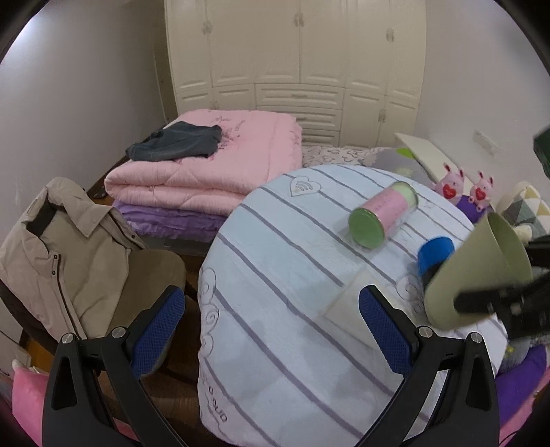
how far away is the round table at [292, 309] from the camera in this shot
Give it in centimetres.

~23.4 centimetres

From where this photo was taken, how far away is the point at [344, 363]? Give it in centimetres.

~18.1 centimetres

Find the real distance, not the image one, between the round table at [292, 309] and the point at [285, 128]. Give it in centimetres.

~114.6 centimetres

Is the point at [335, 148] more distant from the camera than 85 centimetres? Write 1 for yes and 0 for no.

1

